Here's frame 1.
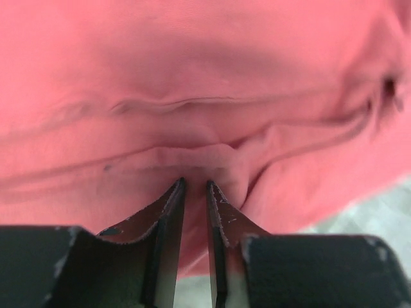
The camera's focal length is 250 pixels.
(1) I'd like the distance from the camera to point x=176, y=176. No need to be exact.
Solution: 147 millimeters.
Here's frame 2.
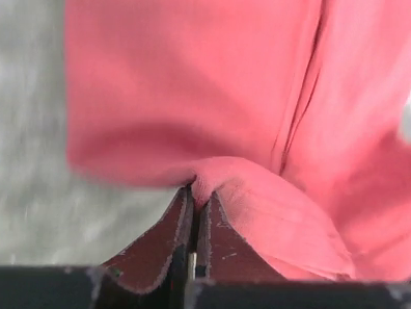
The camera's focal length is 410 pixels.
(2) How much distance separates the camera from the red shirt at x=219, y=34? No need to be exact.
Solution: 207 millimeters.
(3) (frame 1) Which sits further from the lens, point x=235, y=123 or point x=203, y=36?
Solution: Point x=235, y=123.
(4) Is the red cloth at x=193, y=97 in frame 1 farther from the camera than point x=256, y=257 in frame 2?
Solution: Yes.
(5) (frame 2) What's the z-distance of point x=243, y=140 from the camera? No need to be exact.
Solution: 242 millimeters.
